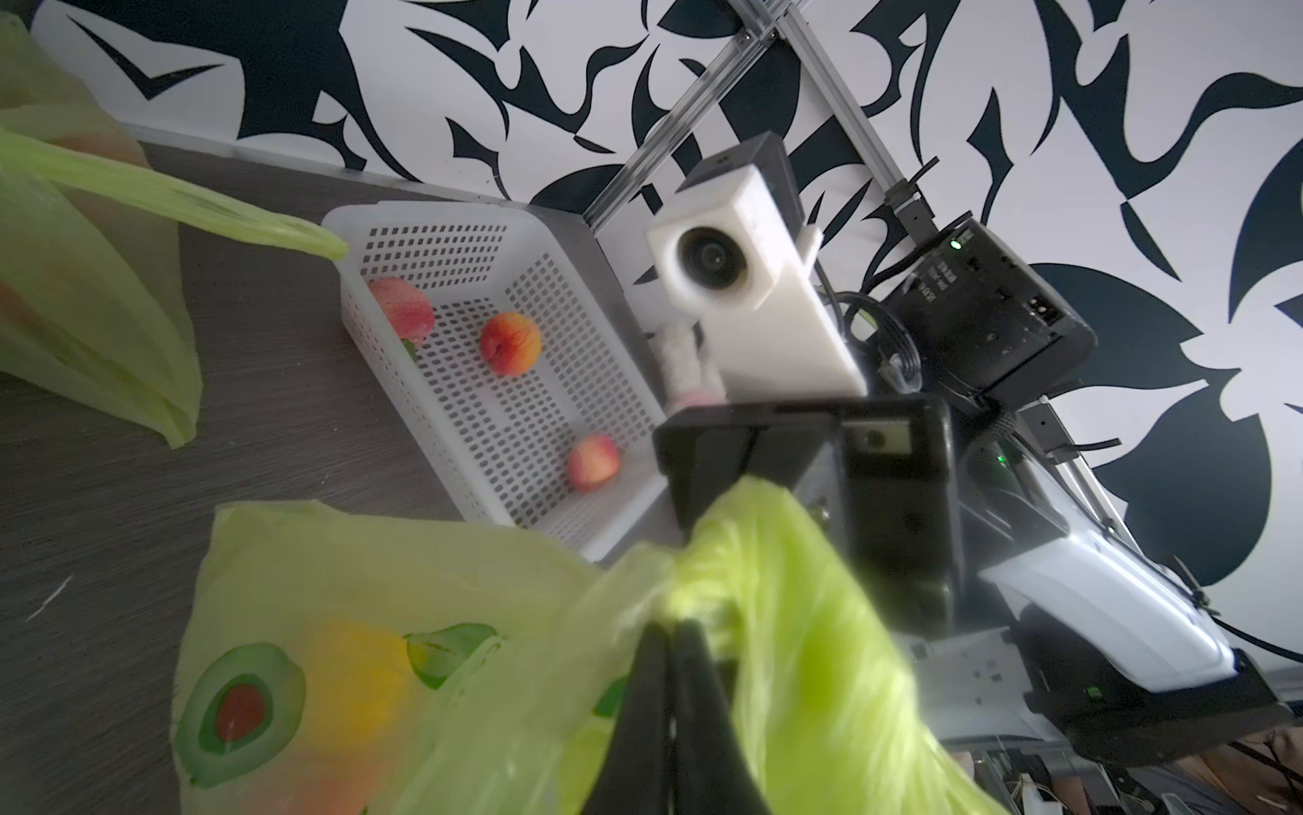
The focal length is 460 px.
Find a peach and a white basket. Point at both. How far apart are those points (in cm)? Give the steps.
Peach: at (513, 337), depth ~ 51.0 cm
White basket: at (495, 428), depth ~ 50.8 cm
Difference in the image plane ~ 9.7 cm
Depth difference = 51.0 - 50.8 = 0.2 cm
Total distance = sqrt(difference in the image plane**2 + depth difference**2) = sqrt(9.7**2 + 0.2**2) = 9.7 cm
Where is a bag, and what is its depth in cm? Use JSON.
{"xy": [133, 337], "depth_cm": 26.6}
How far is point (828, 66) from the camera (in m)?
0.652
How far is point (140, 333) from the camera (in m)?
0.268
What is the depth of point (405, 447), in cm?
42.7
